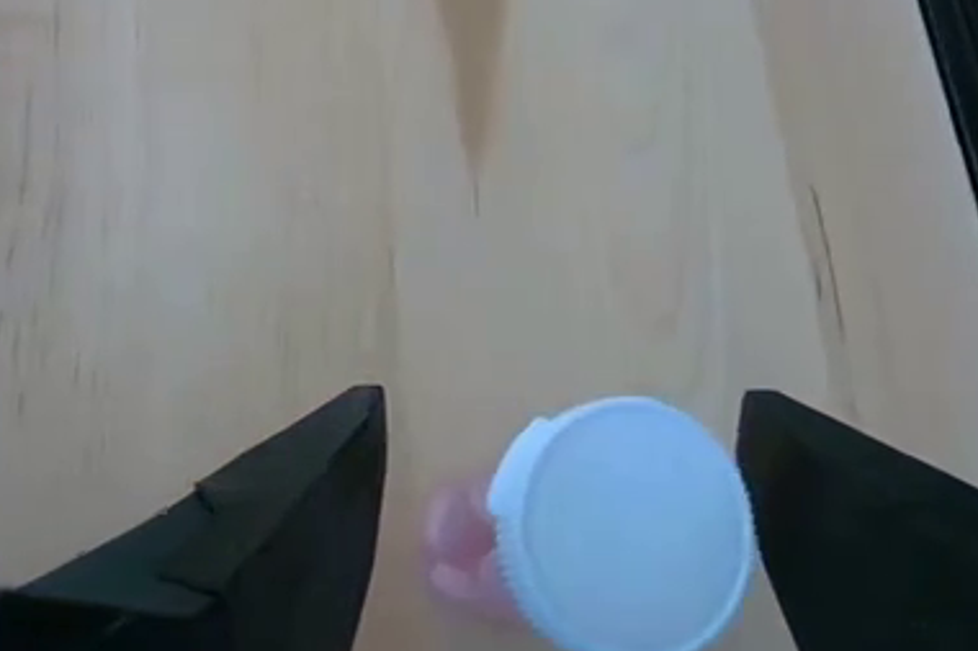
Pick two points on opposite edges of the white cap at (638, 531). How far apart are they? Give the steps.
Real size: about 2.5 cm
Opposite edges: (507, 575), (746, 496)
Size in the image = sqrt((746 - 507)^2 + (575 - 496)^2) = 252 px
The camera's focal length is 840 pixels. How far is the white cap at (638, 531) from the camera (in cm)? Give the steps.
Depth = focal length * real size / size in the image = 840 * 2.5 / 252 = 8.3 cm
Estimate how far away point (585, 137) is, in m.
0.18
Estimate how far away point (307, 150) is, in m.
0.16
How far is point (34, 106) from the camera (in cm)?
14.6
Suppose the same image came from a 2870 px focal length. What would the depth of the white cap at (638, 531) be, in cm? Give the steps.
Depth = focal length * real size / size in the image = 2870 * 2.5 / 252 = 28.5 cm
